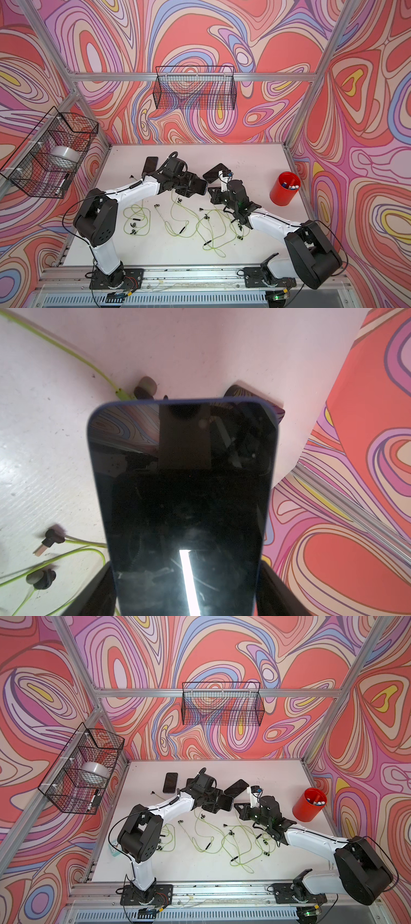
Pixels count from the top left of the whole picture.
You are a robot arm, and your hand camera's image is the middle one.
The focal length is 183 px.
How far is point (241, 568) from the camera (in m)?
0.090
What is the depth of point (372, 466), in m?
0.444
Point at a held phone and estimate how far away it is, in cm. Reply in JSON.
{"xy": [186, 506], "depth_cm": 8.1}
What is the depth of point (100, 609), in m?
0.079
